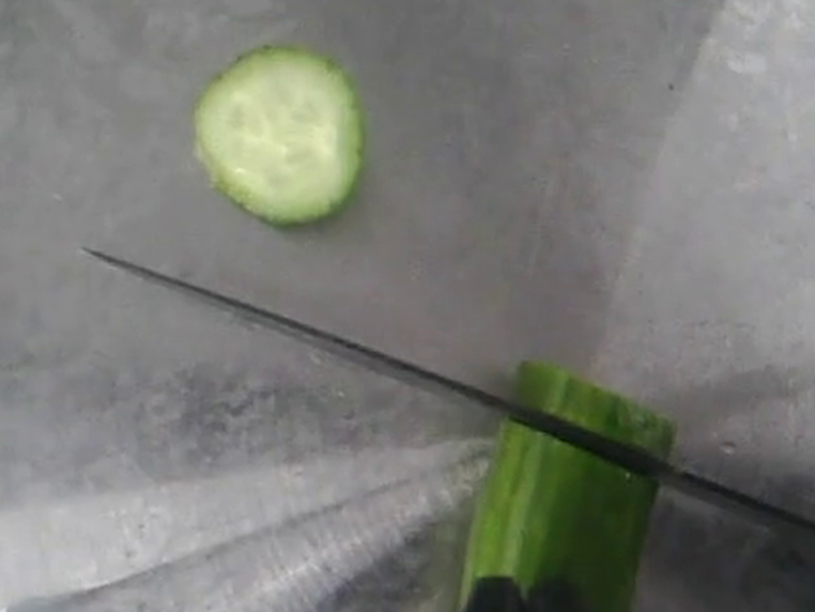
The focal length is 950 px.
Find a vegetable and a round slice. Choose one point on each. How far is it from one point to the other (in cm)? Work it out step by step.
Vegetable: at (561, 514), depth: about 13.4 cm
Round slice: at (277, 118), depth: about 13.8 cm
Gap across the image: about 7.0 cm
Depth gap = 13.8 - 13.4 = 0.4 cm
Total distance = sqrt(gap across the image^2 + depth gap^2) = sqrt(7.0^2 + 0.4^2) = 7.0 cm
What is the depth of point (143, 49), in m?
0.139
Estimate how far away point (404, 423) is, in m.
0.147
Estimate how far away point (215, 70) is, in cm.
14.1
